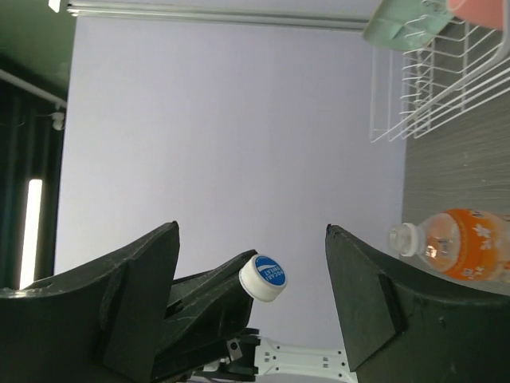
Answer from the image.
If the bottle at (463, 242) had to be moved to sit on the centre marker, should it go left or right? left
Viewing the camera frame through a mirror by mistake, on which side of the gripper would the bottle at (463, 242) seem to be, right or left? left
